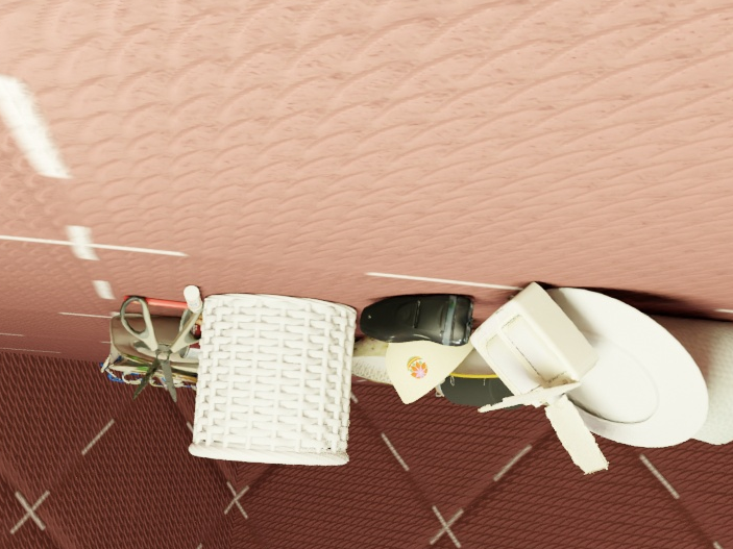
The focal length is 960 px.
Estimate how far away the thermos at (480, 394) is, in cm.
128.8
